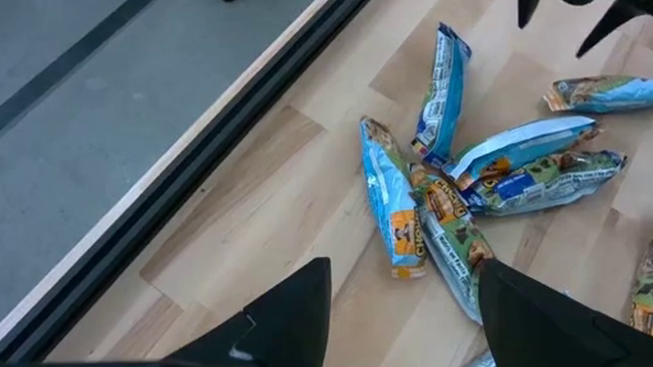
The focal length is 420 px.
The left/right displacement of the black frame rail located at (61, 307) relative to the tool tip is 8 inches left.
Aligning the fingers with the black frame rail located at (61, 307), as seen in the wrist camera, takes a vertical move of 4 inches down.
The gripper's remaining advance to be level with the black frame rail located at (61, 307) is 5 inches.
